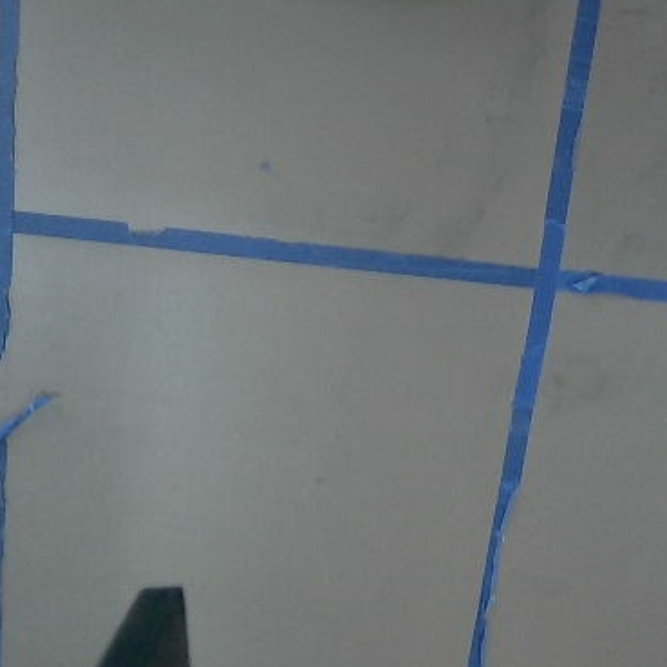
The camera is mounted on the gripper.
Question: Distance of the blue tape grid at (2, 219) from the lens?
[A] 36.7 cm
[B] 309.5 cm
[C] 152.1 cm
[D] 74.7 cm
Answer: [A] 36.7 cm

Question: Relative to where the hand is now, is the blue tape grid at (2, 219) left or right?
[A] right
[B] left
Answer: [B] left

